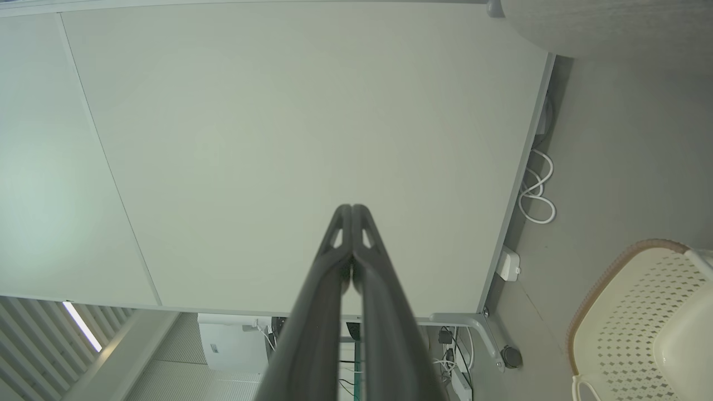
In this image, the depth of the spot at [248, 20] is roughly 0.60 meters.
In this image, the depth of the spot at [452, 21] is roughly 0.59 meters.
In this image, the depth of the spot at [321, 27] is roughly 0.60 meters.
